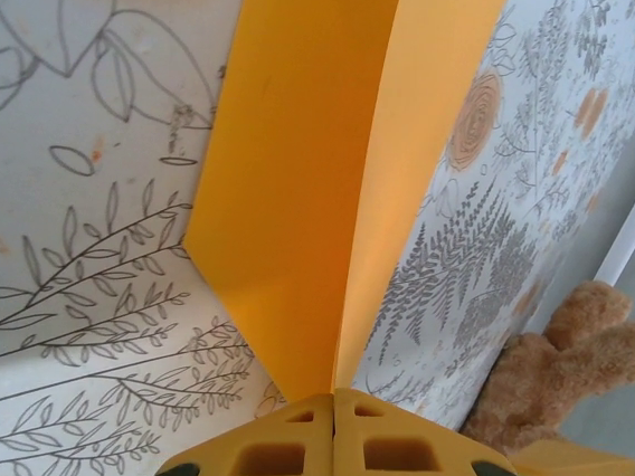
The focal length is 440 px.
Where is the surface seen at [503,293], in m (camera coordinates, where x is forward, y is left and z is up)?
(0.361, -0.155, -0.046)

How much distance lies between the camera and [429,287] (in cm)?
22.2

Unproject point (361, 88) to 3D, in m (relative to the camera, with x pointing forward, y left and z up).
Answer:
(0.077, -0.008, 0.026)

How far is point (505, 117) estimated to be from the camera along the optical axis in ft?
0.650

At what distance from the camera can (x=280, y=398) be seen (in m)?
0.155

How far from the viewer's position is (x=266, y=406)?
5.93 inches

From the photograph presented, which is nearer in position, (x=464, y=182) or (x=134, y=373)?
(x=134, y=373)

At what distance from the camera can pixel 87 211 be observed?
0.076m

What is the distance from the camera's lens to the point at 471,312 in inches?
12.09

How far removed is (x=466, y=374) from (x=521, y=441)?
12.8cm

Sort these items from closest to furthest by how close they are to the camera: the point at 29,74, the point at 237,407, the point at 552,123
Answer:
the point at 29,74, the point at 237,407, the point at 552,123

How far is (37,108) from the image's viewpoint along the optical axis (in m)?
0.064

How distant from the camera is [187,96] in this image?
8.1 centimetres

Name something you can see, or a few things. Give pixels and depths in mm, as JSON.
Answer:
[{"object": "paper", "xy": [296, 182], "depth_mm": 84}, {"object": "teddy", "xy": [576, 361], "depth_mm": 425}]

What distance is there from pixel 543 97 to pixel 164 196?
0.699ft

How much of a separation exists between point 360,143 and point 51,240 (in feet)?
0.180

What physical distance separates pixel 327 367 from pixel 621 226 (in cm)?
65.2

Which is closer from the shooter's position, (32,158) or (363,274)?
(32,158)
